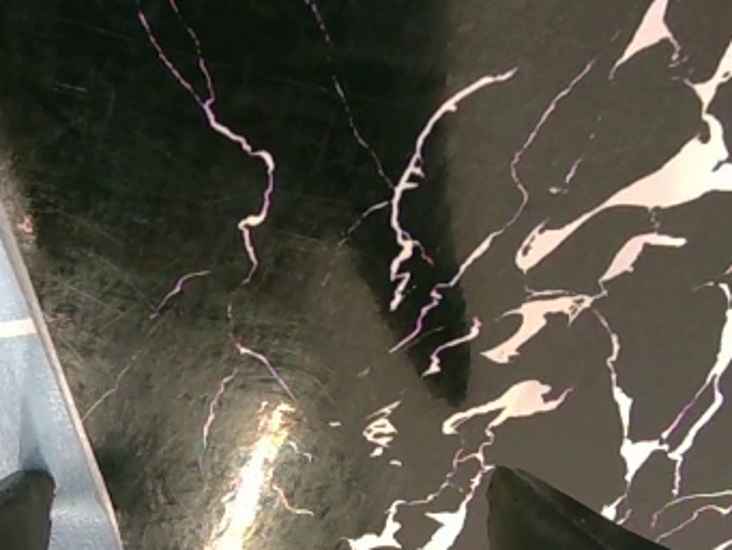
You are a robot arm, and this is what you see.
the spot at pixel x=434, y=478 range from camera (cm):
16.6
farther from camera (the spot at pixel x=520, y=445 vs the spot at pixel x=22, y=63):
spot at pixel x=520, y=445
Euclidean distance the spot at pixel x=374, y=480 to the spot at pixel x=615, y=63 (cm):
8.6
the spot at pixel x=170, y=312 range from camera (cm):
12.7
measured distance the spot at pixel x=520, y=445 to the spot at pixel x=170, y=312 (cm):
7.6
